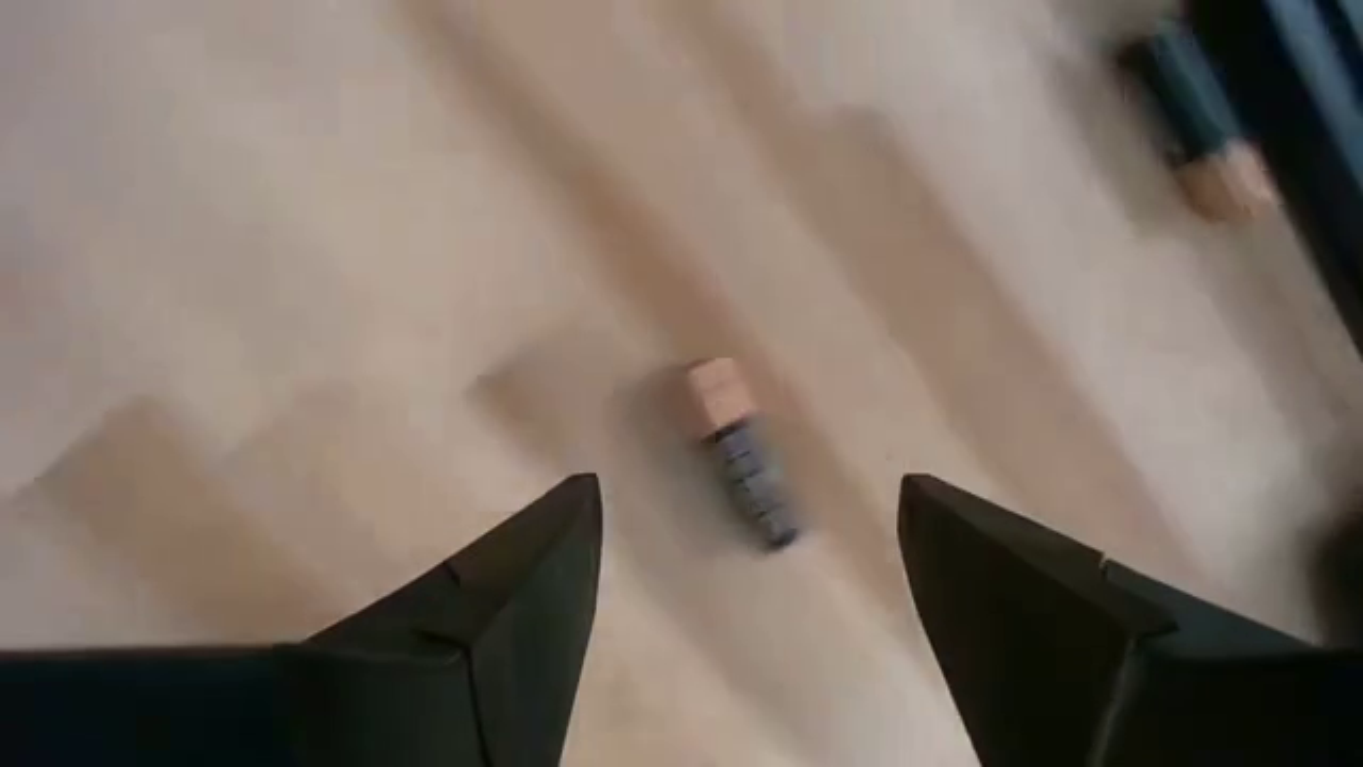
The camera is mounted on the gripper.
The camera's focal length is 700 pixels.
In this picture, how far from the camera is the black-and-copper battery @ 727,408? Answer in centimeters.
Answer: 16.4 centimeters
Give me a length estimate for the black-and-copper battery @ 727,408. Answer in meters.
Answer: 0.050 meters
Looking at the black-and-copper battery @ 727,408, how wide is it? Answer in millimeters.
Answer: 12 millimeters
